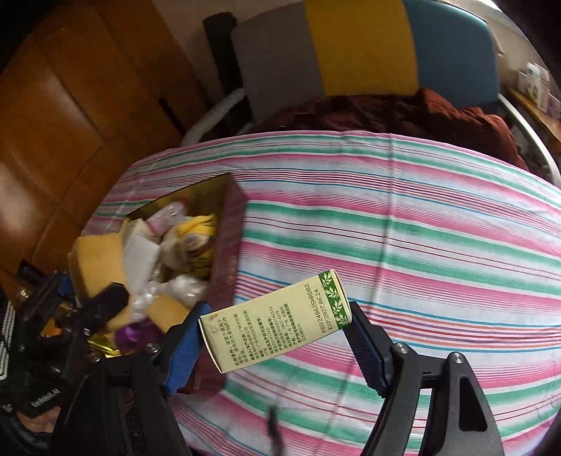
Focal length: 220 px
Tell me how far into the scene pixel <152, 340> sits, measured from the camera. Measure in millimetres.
Its depth is about 201 millimetres.
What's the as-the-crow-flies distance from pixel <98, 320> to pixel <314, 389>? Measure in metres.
About 0.179 metres apart.
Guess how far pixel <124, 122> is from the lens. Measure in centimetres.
About 75.8 centimetres from the camera.
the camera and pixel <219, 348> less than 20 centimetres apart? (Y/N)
Y
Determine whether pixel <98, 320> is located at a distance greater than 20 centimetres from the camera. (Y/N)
N
